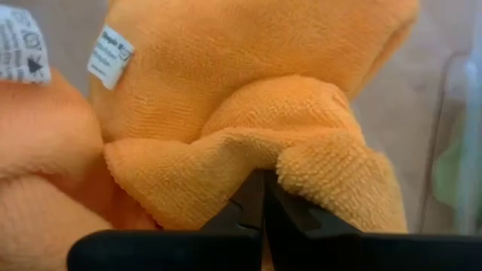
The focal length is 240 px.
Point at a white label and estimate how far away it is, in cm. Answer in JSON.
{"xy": [113, 52], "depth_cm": 12.0}
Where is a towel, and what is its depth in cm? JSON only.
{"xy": [248, 71], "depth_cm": 11.8}
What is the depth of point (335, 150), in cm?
7.6
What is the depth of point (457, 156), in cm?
16.7
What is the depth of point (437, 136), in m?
0.180
